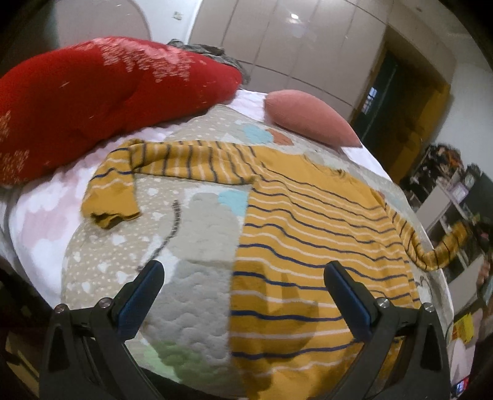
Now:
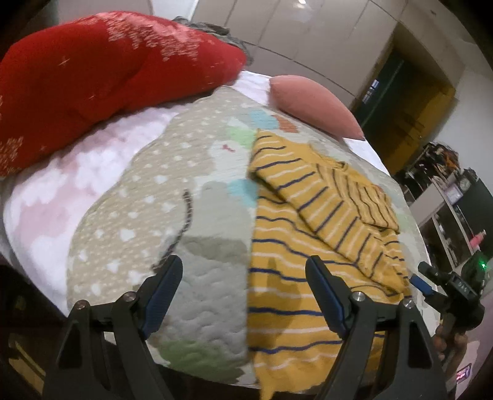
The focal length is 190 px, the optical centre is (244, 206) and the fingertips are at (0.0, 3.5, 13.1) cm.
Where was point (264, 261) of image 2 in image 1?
[248, 264]
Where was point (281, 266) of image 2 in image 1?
[266, 270]
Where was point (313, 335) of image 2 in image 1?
[301, 342]
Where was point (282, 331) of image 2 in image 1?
[266, 336]
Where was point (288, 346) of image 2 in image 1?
[272, 353]
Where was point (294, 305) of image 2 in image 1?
[278, 309]
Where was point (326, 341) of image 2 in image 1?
[316, 348]
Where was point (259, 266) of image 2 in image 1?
[243, 269]
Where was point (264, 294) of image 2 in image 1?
[247, 298]
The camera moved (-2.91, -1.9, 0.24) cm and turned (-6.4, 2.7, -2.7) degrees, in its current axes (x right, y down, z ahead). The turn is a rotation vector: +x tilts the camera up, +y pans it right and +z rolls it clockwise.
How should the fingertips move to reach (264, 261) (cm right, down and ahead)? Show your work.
Same point in image 1: (248, 264)
Lens distortion: small
Without the rotation = (248, 264) rotated by (6.4, -2.7, 2.7) degrees = (237, 241)
Disparity in x = 237 - 264 = -27 px
Pixels from centre = 237 - 244 = -7 px
Depth = (focal length * move right - pixels from centre * move ahead) / disparity = (190 * (-2.91) - (-7) * 0.24) / (-27) = (-552.9 - (-1.68)) / (-27) = -551.22 / (-27) = 20.4 cm
Right of the camera ~ 2.3 cm
Down from the camera ~ 6.1 cm
From the fingertips = (right, down, depth) - fingertips = (2.3, 6.1, 20.4) - (0.0, 3.5, 13.1) = (2.3, 2.6, 7.3) cm
Between the fingers? no
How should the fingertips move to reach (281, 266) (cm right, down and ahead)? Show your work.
Same point in image 1: (266, 270)
Lens distortion: small
Without the rotation = (266, 270) rotated by (6.4, -2.7, 2.7) degrees = (254, 248)
Disparity in x = 254 - 281 = -27 px
Pixels from centre = 254 - 244 = 10 px
Depth = (focal length * move right - pixels from centre * move ahead) / disparity = (190 * (-2.91) - 10 * 0.24) / (-27) = (-552.9 - 2.4) / (-27) = -555.3 / (-27) = 20.6 cm
Right of the camera ~ 4.3 cm
Down from the camera ~ 6.8 cm
From the fingertips = (right, down, depth) - fingertips = (4.3, 6.8, 20.6) - (0.0, 3.5, 13.1) = (4.3, 3.3, 7.5) cm
Between the fingers? no
